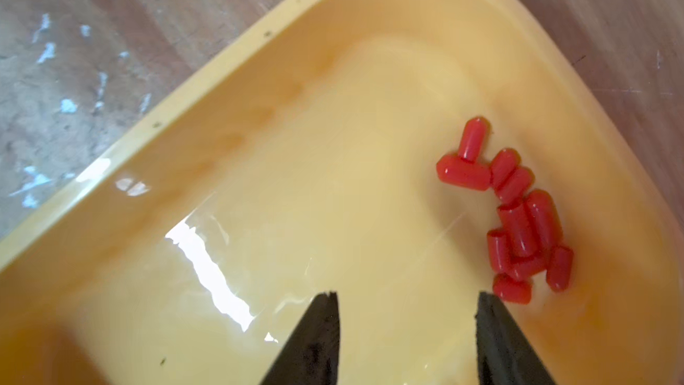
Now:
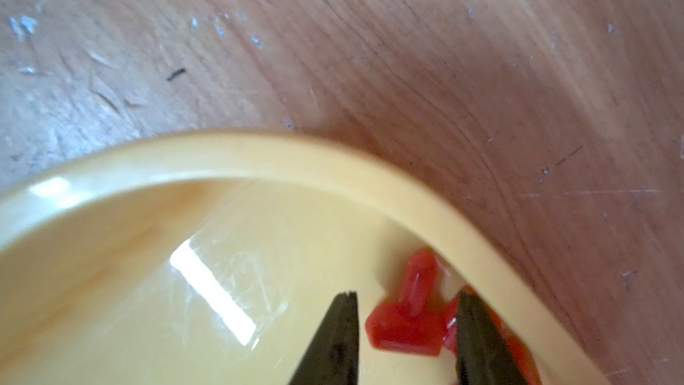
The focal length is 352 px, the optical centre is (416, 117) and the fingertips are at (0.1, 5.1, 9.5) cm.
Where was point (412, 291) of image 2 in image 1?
[470, 144]
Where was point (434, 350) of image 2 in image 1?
[485, 183]
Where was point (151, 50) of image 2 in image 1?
out of view
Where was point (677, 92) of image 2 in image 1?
[653, 19]
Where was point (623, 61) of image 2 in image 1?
out of view
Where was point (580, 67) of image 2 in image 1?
out of view
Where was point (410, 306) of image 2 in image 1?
[470, 153]
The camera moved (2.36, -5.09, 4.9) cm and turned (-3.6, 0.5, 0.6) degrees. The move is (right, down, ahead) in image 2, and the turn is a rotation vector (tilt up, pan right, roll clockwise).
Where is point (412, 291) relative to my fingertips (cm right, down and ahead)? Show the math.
In image 1: (470, 144)
Lens distortion: small
Without the rotation = (470, 144) rotated by (3.6, -0.5, -0.6) degrees = (467, 121)
Shift in y = 121 - 291 = -170 px
Pixels from centre = 121 - 117 = 4 px
Depth = (focal length * move down - pixels from centre * move ahead) / shift = (352 * (-5.09) - 4 * 4.9) / (-170) = (-1791.68 - 19.6) / (-170) = -1811.28 / (-170) = 10.7 cm
Right of the camera ≈ -0.1 cm
Down from the camera ≈ 4.9 cm
From the fingertips = (right, down, depth) - fingertips = (-0.1, 4.9, 10.7) - (0.1, 5.1, 9.5) = (-0.2, -0.2, 1.2) cm
Between the fingers? maybe
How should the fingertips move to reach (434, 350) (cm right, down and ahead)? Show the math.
In image 1: (485, 183)
Lens distortion: small
Without the rotation = (485, 183) rotated by (3.6, -0.5, -0.6) degrees = (482, 160)
Shift in y = 160 - 350 = -190 px
Pixels from centre = 160 - 117 = 43 px
Depth = (focal length * move down - pixels from centre * move ahead) / shift = (352 * (-5.09) - 43 * 4.9) / (-190) = (-1791.68 - 210.7) / (-190) = -2002.38 / (-190) = 10.5 cm
Right of the camera ≈ 0.5 cm
Down from the camera ≈ 6.5 cm
From the fingertips = (right, down, depth) - fingertips = (0.5, 6.5, 10.5) - (0.1, 5.1, 9.5) = (0.4, 1.4, 1.0) cm
Between the fingers? maybe
